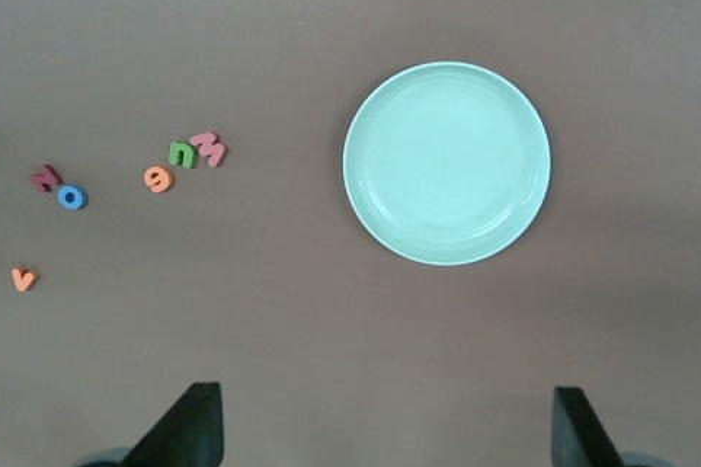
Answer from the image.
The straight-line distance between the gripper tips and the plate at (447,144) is 41cm.
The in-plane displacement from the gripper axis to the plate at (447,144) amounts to 3cm right and 6cm up.
